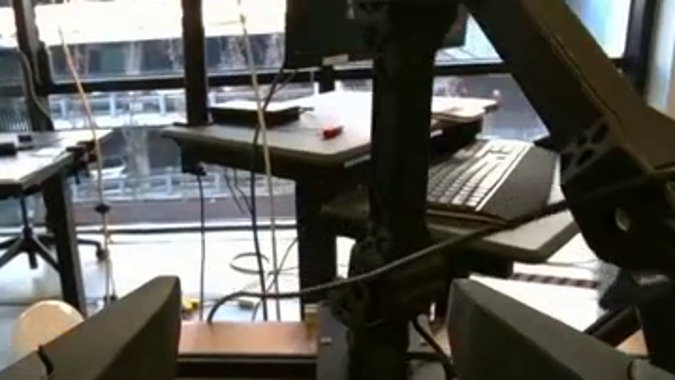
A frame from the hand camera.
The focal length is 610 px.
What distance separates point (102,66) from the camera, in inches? About 121.4 in
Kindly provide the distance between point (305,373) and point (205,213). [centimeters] About 266.5 cm
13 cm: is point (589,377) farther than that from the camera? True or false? False
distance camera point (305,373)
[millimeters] About 630 mm
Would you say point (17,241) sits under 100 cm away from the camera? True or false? False
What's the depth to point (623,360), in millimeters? About 78 mm
